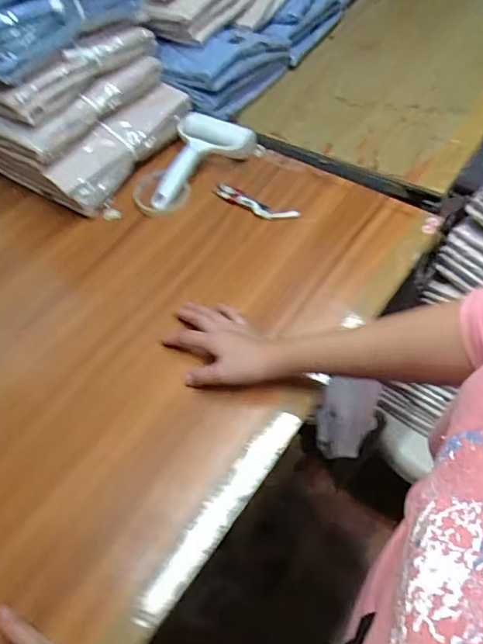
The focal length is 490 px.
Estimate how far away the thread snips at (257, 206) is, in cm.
68.9
